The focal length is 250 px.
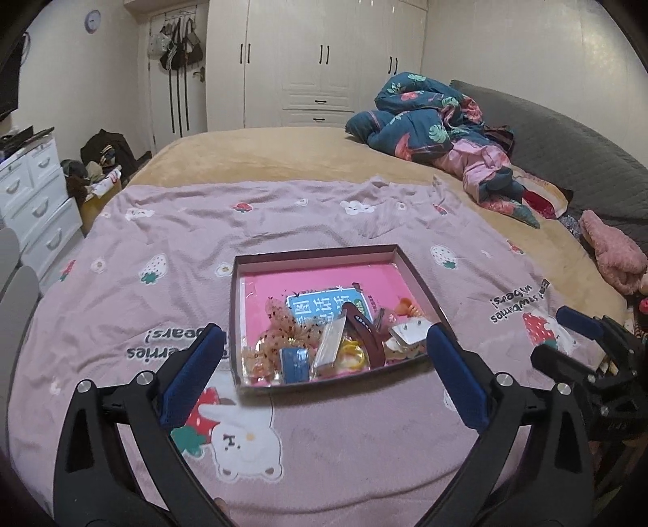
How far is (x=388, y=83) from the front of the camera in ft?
3.932

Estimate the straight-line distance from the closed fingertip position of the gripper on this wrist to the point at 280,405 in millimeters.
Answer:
194

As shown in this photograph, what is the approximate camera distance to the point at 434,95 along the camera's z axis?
3.388ft

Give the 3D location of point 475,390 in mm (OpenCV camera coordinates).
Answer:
(51, 45, 64)

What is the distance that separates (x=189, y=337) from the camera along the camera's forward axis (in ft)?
0.990

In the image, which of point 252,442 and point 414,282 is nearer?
point 252,442

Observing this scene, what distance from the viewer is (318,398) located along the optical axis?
0.269m

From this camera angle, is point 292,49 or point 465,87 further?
point 292,49

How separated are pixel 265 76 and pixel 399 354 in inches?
103.06

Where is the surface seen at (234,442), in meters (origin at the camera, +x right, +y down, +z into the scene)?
(-0.098, 0.203, 0.208)

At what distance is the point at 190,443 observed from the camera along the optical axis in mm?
191

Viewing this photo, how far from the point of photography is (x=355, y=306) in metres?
0.365

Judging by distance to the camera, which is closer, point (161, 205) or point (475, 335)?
point (475, 335)

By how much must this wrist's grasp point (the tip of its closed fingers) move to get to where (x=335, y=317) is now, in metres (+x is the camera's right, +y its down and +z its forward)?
(0.018, 0.050, 0.223)

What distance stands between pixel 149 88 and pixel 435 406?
3601 millimetres

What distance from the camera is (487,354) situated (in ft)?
1.036

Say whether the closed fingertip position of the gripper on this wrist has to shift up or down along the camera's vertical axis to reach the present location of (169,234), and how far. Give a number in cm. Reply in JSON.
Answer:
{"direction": "up", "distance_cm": 8.6}

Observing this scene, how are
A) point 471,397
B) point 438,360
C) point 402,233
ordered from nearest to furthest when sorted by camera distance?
point 471,397 < point 438,360 < point 402,233

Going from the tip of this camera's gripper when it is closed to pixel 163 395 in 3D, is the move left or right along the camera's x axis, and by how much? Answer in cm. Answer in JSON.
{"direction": "left", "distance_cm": 5.1}

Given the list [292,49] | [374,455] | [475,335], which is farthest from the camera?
[292,49]

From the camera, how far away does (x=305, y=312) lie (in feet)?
1.210

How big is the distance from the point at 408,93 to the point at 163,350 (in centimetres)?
152.2

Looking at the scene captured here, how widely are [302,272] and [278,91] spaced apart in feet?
7.915

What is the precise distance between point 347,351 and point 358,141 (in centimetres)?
133.2

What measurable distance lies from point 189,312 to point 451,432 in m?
0.401

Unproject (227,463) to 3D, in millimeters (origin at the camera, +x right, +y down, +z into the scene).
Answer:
(-103, 219, 185)

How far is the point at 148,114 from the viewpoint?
2.140 meters
